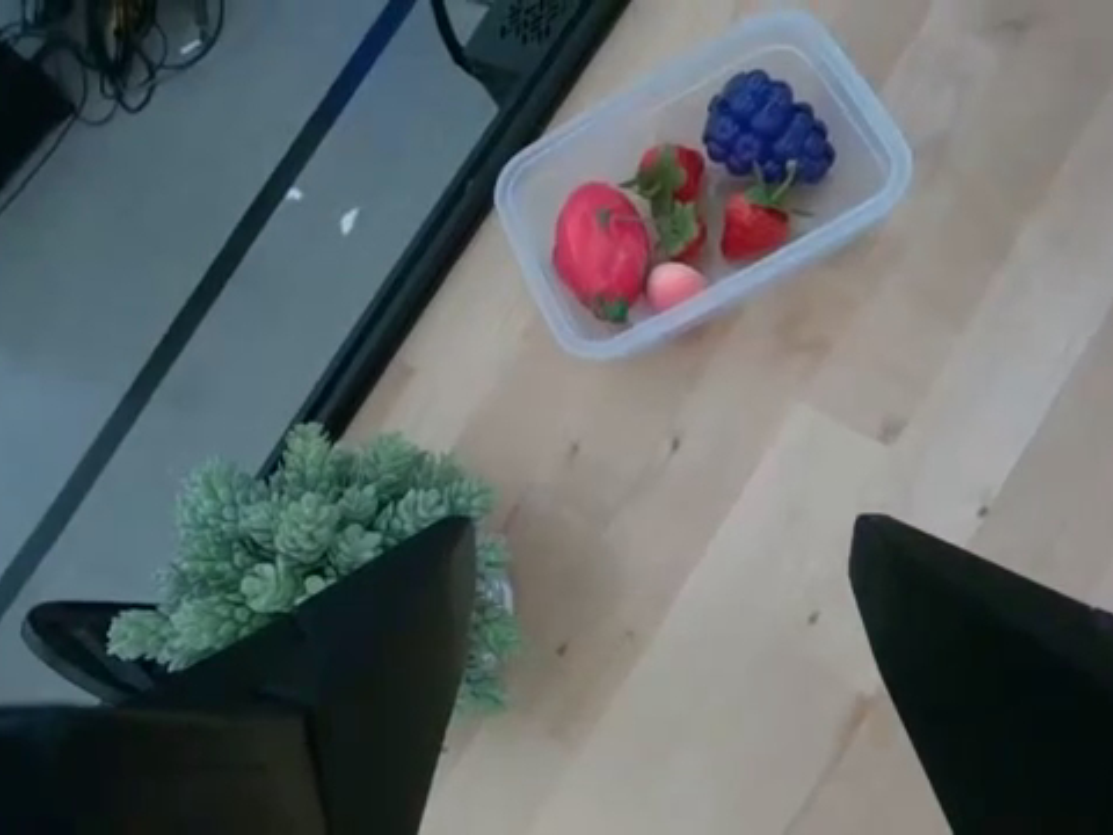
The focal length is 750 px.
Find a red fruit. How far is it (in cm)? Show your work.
Position in the image: (604, 244)
Edges: (602, 184), (602, 318)
Apparent span = 318 − 184 = 134 px
Actual span ≈ 6.5 cm
Distance from the camera = focal length × actual span / apparent span = 750 × 6.5 / 134 = 36.4 cm
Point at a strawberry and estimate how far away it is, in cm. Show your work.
Position in the image: (759, 221)
Edges: (724, 210), (788, 215)
Apparent span = √((788 − 724)² + (215 − 210)²) = 64 px
Actual span ≈ 3.0 cm
Distance from the camera = focal length × actual span / apparent span = 750 × 3.0 / 64 = 35.2 cm
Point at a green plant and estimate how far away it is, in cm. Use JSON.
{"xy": [279, 532], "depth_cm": 26.1}
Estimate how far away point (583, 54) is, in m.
0.427
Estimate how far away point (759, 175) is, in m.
0.355
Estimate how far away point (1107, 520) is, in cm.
30.4
